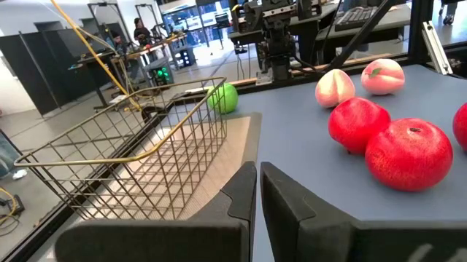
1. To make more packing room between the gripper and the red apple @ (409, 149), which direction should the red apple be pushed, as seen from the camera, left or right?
right
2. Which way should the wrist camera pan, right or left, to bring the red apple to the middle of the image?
right
